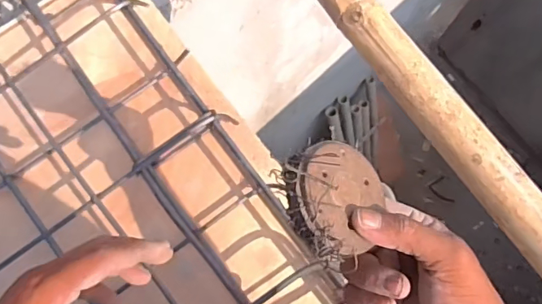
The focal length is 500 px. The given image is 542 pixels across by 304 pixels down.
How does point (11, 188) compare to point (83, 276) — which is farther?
point (11, 188)

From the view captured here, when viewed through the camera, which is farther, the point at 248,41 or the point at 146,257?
the point at 248,41

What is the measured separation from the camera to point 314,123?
8.867 ft

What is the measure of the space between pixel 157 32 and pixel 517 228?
509mm

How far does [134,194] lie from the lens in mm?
647

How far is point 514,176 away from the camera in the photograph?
0.496 metres

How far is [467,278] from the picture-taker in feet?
0.925

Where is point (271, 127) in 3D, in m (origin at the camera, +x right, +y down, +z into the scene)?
(0.002, -0.112, 2.247)

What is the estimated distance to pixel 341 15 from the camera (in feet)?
1.839

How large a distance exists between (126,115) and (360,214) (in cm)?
45.1

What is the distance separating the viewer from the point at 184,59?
2.163 feet

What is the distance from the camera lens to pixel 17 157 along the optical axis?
65.1 centimetres

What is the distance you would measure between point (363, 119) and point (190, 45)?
2.000m

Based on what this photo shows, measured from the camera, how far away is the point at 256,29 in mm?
1232

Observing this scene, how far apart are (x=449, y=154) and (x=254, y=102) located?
4.097 feet

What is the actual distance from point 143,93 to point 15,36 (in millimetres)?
197

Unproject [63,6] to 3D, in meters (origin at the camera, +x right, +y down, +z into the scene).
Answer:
(-0.291, -0.205, 0.700)

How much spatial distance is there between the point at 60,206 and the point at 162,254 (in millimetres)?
348

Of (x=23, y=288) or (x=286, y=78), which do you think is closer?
(x=23, y=288)

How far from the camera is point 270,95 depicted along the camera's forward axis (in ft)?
5.935

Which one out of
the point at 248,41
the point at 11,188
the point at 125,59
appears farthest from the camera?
the point at 248,41

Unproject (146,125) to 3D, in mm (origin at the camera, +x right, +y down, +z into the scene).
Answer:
(-167, -35, 665)

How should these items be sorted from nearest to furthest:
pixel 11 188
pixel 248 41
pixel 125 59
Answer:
pixel 11 188 → pixel 125 59 → pixel 248 41
